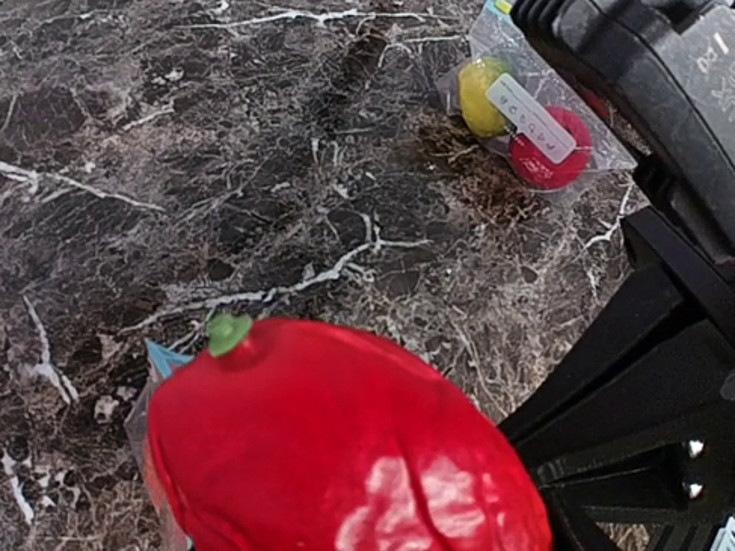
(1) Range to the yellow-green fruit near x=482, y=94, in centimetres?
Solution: around 41.4 centimetres
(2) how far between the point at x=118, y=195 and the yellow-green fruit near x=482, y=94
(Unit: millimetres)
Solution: around 299 millimetres
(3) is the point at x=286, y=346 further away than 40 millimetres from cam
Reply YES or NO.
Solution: YES
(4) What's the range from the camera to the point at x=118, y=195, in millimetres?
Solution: around 311 millimetres
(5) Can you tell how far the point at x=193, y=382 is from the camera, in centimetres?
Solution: around 7.5 centimetres
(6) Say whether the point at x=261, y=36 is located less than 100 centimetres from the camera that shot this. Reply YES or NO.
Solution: YES
